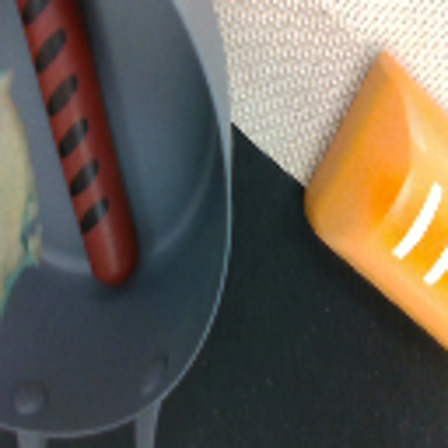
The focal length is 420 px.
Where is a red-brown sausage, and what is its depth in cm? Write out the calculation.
Pixel: (54, 29)
Opposite edges: (59, 145), (106, 132)
Apparent span = √((106 - 59)² + (145 - 132)²) = 49 px
Real span ≈ 1.8 cm
Depth = focal length × real span / apparent span = 420 × 1.8 / 49 = 15.4 cm
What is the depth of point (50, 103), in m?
0.162
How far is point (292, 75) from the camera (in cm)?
15.6
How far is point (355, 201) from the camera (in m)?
0.148
